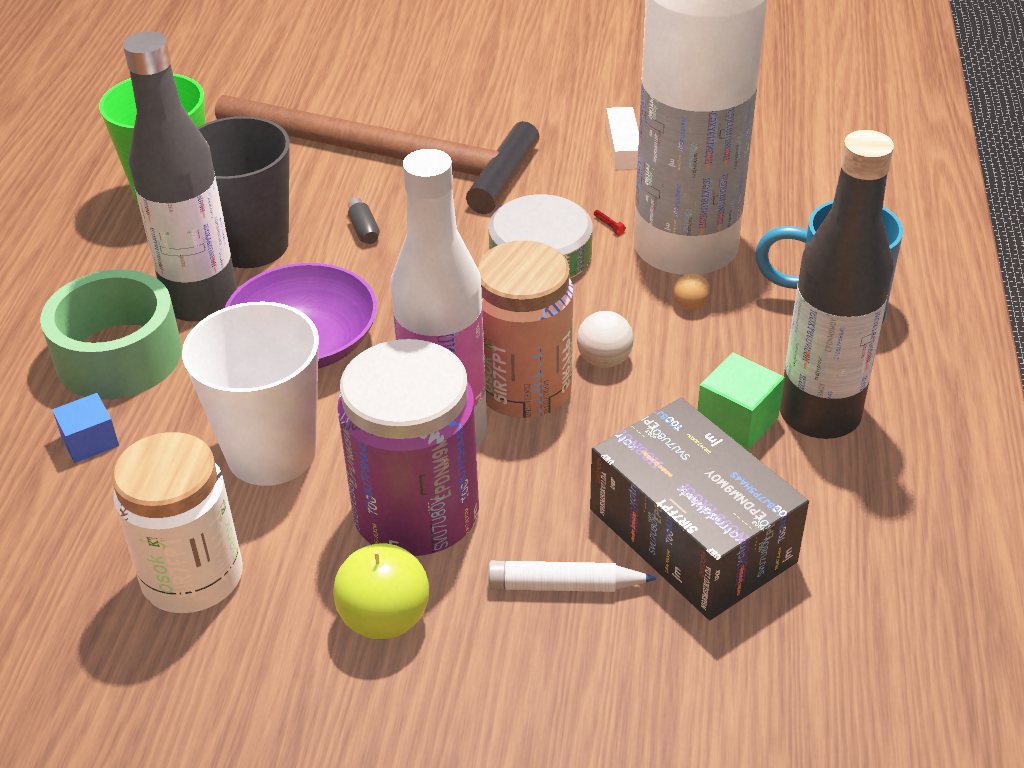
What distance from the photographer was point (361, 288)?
3.613ft

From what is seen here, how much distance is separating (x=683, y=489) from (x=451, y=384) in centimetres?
16.2

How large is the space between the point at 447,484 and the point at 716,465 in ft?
0.571

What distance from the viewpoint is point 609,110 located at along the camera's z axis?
1.298 m

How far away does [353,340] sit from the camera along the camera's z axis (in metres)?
1.050

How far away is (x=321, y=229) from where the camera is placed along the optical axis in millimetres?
1207

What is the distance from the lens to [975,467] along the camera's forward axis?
990mm

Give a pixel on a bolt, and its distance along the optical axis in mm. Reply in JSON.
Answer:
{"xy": [610, 222], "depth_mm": 1195}

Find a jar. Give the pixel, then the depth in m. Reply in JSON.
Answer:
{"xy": [526, 328], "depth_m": 0.967}

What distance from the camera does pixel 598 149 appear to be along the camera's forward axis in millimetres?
1287

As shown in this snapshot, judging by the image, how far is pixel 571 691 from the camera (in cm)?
86.0

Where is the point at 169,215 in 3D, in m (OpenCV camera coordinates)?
(-0.255, -0.125, 1.050)

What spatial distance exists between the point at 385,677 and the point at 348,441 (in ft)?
0.485

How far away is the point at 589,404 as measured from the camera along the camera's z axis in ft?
3.424

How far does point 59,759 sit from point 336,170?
612 mm

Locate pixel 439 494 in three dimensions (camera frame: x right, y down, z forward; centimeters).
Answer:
(-4.6, 7.0, 89.9)

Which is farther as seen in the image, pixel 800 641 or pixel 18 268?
pixel 18 268

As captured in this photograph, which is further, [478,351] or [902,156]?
[902,156]

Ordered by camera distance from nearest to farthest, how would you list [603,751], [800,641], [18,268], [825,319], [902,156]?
1. [603,751]
2. [800,641]
3. [825,319]
4. [18,268]
5. [902,156]
